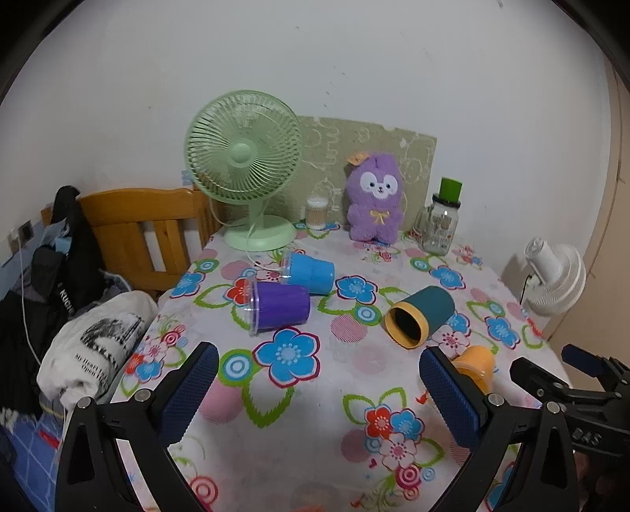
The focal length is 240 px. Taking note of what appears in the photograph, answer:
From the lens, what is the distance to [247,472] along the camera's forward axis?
16.5cm

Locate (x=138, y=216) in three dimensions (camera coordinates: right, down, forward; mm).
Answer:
(-539, -176, 568)

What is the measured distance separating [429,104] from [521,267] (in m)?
0.739

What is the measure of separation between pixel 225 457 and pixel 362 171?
57.9cm

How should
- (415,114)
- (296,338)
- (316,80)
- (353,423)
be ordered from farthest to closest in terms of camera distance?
(415,114) > (316,80) > (296,338) > (353,423)

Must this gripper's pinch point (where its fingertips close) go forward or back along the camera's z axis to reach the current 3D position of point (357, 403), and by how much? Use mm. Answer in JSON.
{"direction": "forward", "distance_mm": 108}

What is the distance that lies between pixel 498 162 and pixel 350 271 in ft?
1.967

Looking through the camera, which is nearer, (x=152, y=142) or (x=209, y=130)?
(x=209, y=130)

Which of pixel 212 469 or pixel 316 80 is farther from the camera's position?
pixel 316 80

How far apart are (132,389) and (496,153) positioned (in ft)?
3.188

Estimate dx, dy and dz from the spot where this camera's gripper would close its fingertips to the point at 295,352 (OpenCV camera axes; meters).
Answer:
(-0.027, 0.064, 0.165)

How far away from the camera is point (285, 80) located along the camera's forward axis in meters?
0.437

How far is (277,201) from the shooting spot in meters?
0.616

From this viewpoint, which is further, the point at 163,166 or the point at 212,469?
the point at 163,166

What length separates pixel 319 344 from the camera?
12.18 inches

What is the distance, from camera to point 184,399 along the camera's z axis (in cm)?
7.2

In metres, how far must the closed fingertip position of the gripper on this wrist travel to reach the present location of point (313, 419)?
0.148

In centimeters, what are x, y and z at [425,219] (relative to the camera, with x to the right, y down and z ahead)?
(26.4, -13.3, 54.0)

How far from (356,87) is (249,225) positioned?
0.433 m

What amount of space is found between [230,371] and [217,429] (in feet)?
0.259

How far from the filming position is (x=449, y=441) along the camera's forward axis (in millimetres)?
190

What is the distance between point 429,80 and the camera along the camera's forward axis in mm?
420

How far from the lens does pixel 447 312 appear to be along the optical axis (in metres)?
0.315

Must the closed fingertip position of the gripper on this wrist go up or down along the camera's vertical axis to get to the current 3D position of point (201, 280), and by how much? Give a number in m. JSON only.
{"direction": "up", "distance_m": 0.025}

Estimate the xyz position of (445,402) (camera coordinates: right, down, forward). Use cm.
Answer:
(5.2, 5.2, 7.8)

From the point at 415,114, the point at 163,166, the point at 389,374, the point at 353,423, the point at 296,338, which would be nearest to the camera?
the point at 353,423

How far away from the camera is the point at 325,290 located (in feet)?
1.230
